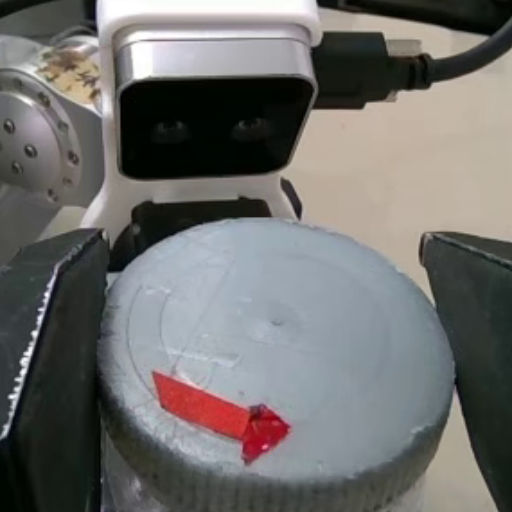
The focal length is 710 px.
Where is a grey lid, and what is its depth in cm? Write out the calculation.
Pixel: (272, 313)
Endpoints: (101, 376), (451, 376)
Apparent size = 451 − 101 = 350 px
Physical size ≈ 4.1 cm
Depth = focal length × physical size / apparent size = 710 × 4.1 / 350 = 8.3 cm
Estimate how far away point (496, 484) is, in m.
0.08
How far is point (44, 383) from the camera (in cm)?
6.5
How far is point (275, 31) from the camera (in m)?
0.15
